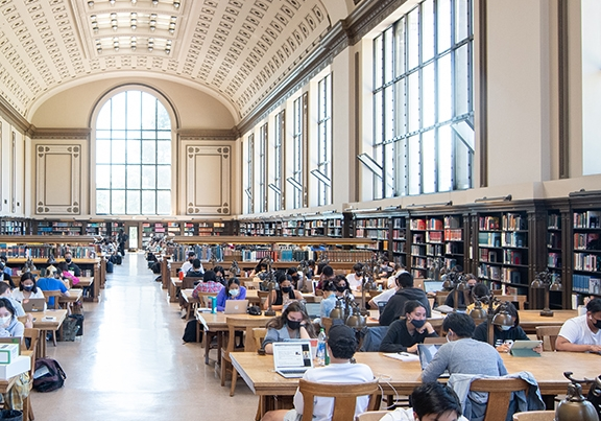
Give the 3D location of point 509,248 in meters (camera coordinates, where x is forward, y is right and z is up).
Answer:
(13.02, 3.42, -0.66)

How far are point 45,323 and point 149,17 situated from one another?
26.3 m

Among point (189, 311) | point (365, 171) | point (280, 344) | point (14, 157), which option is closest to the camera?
point (280, 344)

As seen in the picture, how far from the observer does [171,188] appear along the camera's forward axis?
4206 centimetres

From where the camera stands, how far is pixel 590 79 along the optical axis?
455 inches

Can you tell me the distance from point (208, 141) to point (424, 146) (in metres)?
26.2

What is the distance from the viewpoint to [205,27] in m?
31.6

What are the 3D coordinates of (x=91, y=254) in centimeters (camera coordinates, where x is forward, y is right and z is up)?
(1794, -562, -118)

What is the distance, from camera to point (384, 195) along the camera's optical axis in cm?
2067

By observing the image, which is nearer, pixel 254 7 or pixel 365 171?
pixel 365 171

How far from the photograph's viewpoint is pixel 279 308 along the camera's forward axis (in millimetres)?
9297

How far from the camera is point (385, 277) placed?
12.3 m

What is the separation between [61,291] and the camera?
36.2ft

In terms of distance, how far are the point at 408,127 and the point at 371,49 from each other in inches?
144

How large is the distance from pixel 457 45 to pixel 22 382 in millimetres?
12837

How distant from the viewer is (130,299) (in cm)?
1653

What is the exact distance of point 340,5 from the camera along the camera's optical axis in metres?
22.1

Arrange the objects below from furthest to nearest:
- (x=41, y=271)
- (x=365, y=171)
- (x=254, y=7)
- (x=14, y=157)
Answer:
(x=14, y=157) > (x=254, y=7) > (x=365, y=171) > (x=41, y=271)

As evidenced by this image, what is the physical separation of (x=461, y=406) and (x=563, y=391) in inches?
42.7

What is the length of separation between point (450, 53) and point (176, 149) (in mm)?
27873

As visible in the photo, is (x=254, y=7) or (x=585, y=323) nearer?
(x=585, y=323)

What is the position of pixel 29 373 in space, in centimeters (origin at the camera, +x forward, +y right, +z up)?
(564, -233, -141)

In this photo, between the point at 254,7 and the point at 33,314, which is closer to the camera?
the point at 33,314
